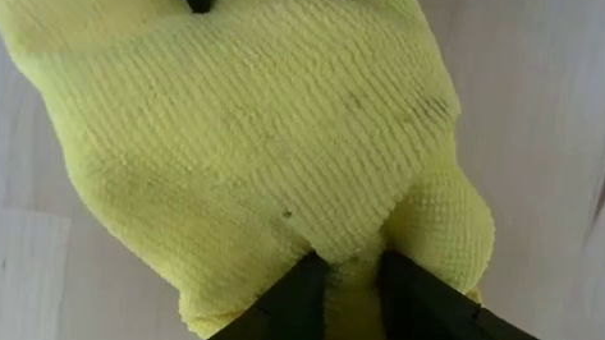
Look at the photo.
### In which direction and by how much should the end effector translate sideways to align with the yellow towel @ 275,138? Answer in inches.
Left: 0.7 inches.

